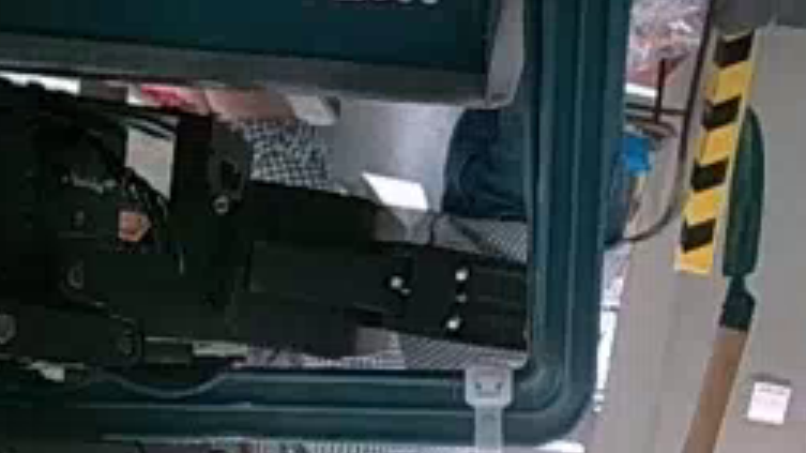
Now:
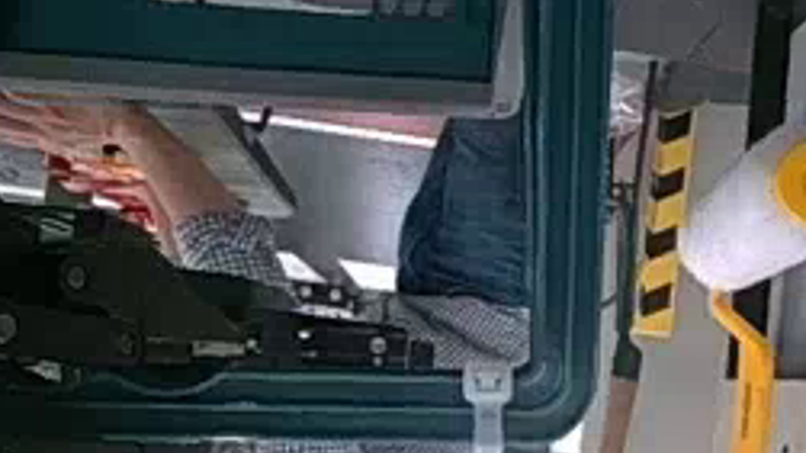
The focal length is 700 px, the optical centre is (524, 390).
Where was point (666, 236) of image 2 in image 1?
[714, 169]
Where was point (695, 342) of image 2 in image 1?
hidden
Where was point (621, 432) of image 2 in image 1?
[724, 389]
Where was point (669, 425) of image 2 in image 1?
[700, 366]
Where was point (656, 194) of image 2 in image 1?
[708, 124]
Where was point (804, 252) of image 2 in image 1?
out of view
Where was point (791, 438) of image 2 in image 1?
out of view
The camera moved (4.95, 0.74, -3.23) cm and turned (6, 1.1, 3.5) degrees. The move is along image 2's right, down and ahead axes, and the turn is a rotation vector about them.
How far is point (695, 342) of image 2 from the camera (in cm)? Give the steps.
In image 1: hidden, so can't triangulate
Estimated depth ≈ 213.4 cm
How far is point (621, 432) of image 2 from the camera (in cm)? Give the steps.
In image 1: (724, 389)
Lens distortion: small
Corrected for the turn = (724, 389) rotated by (-6, -1.1, -3.5) degrees = (712, 450)
Shift in x = 712 - 621 = 91 px
Pixels from centre = 712 - 524 = 188 px
Depth = (focal length · move right - pixels from centre · move ahead) / shift = (700 · 4.95 - 188 · (-3.23)) / 91 = (3465 - (-607.24)) / 91 = 4072.24 / 91 = 44.7 cm
